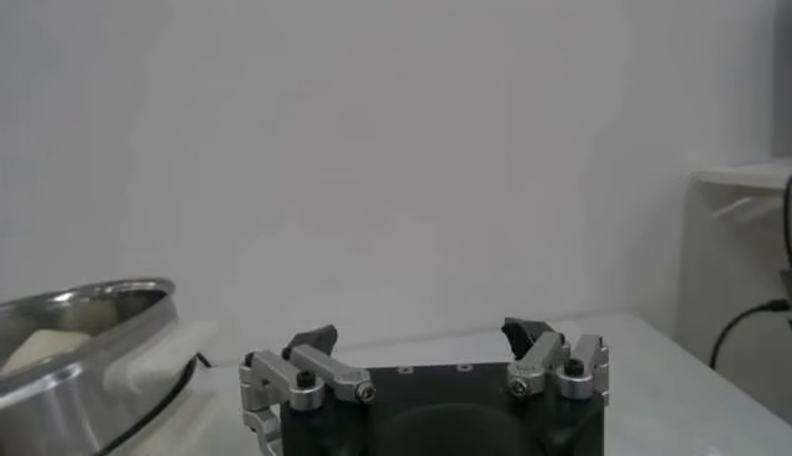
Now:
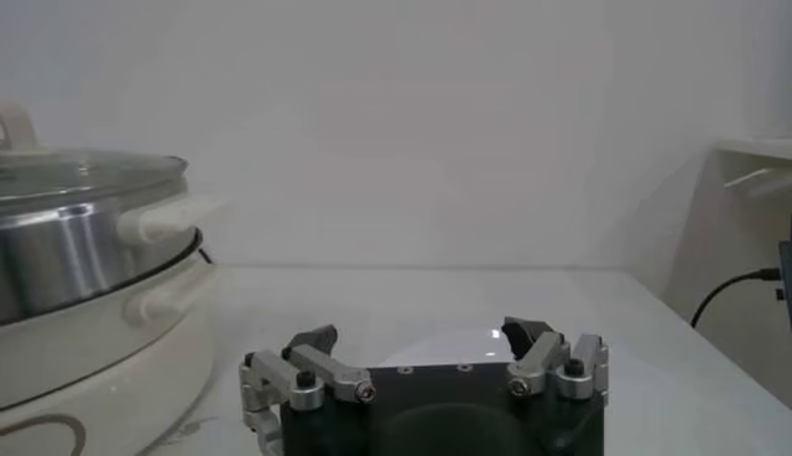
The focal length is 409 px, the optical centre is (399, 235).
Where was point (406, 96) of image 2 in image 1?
[386, 171]
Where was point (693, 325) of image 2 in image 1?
[713, 367]
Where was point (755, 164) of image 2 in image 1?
[737, 193]
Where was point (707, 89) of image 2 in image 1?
[676, 129]
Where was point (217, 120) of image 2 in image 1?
[200, 217]
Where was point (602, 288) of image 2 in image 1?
[611, 337]
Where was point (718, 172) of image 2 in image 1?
[703, 205]
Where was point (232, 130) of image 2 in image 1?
[216, 225]
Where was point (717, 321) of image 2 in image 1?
[734, 353]
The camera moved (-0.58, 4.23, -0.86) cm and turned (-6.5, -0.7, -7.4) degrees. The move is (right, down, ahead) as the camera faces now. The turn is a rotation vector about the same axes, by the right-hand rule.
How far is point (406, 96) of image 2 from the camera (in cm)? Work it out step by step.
In image 1: (386, 171)
Lens distortion: small
With the camera's turn undone = (386, 171) rotated by (6.5, 0.7, 7.4) degrees = (402, 122)
Disparity in y = 122 - 96 = 26 px
Pixels from centre = 122 - 235 = -113 px
Depth = (focal length × move down - pixels from centre × move ahead) / disparity = (409 × 4.23 - (-113) × (-0.86)) / 26 = (1730.07 - 97.18) / 26 = 1632.89 / 26 = 62.8 cm
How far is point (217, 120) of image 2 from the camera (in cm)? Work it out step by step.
In image 1: (200, 217)
Lens distortion: small
With the camera's turn undone = (200, 217) rotated by (6.5, 0.7, 7.4) degrees = (210, 145)
Disparity in y = 145 - 120 = 25 px
Pixels from centre = 145 - 235 = -90 px
Depth = (focal length × move down - pixels from centre × move ahead) / disparity = (409 × 4.23 - (-90) × (-0.86)) / 25 = (1730.07 - 77.4) / 25 = 1652.67 / 25 = 66.1 cm
